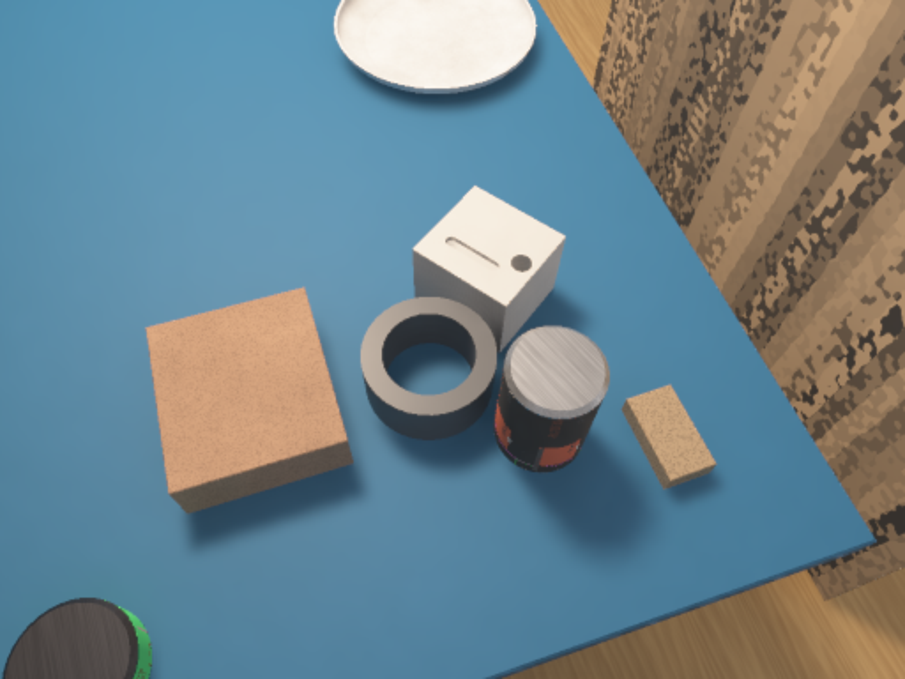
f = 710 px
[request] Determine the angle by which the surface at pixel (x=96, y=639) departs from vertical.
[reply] 90°
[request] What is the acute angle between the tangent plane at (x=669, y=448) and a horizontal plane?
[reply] 0°
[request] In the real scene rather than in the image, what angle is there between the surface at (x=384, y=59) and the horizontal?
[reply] 2°
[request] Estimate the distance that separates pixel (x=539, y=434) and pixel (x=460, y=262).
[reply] 16.3 centimetres
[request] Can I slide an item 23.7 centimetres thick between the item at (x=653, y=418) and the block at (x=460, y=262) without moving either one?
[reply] No
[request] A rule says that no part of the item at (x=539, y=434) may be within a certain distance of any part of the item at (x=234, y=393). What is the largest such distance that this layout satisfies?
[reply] 11.6 centimetres
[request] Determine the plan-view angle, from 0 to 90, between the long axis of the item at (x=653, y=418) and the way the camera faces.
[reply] 22°
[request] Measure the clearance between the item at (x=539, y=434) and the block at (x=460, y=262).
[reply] 4.4 centimetres
